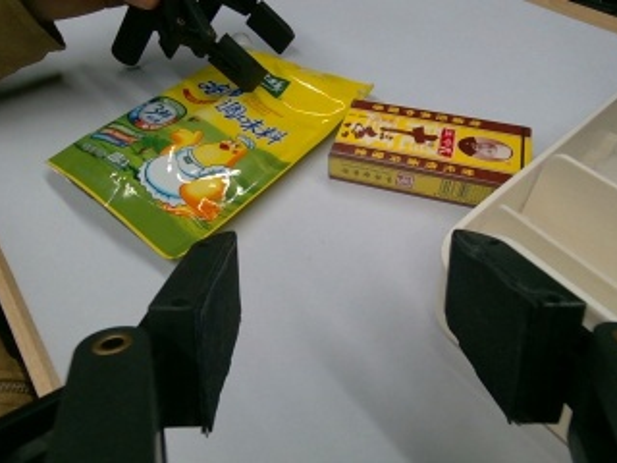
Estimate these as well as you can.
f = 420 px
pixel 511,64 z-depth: 35.7 cm
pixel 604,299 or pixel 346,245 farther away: pixel 346,245
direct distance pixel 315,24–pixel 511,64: 18.7 cm
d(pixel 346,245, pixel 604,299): 12.9 cm
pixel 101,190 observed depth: 26.1 cm
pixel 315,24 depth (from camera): 41.3 cm
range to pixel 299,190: 27.8 cm
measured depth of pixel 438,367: 20.3 cm
